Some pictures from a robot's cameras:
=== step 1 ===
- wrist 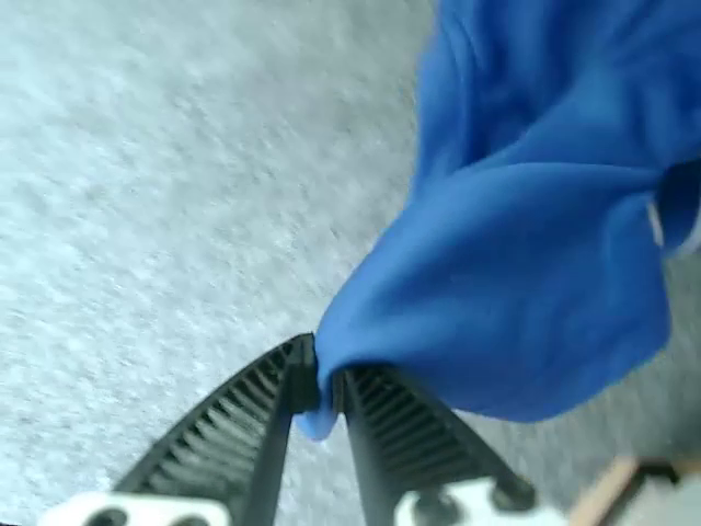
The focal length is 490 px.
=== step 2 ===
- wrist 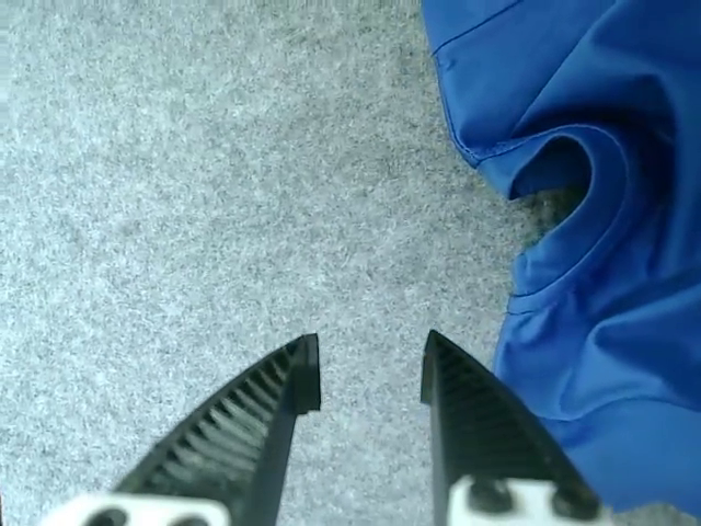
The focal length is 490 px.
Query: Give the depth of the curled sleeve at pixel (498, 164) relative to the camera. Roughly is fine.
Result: About 206 mm from the camera.
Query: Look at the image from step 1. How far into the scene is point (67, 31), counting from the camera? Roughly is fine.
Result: 288 mm from the camera.
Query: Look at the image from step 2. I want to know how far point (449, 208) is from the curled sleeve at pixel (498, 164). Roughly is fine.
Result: About 35 mm, straight-line.
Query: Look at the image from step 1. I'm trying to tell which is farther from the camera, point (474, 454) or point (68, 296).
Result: Point (68, 296) sits farther back.
